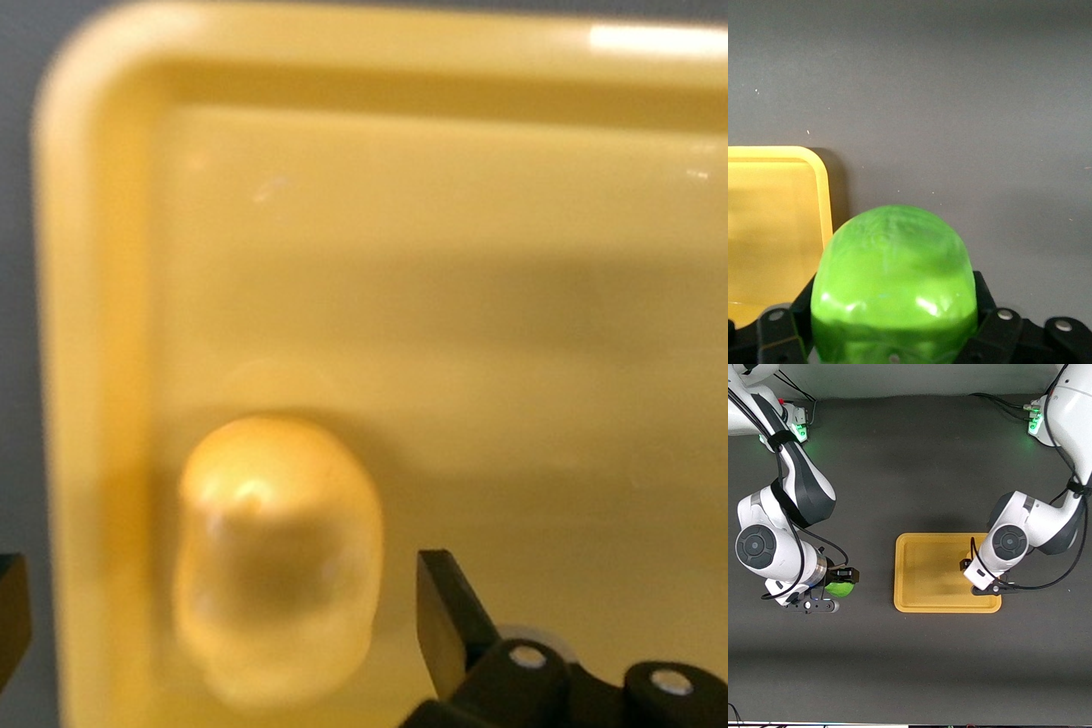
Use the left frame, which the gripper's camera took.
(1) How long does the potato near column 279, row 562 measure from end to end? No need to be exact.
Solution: 4 in.
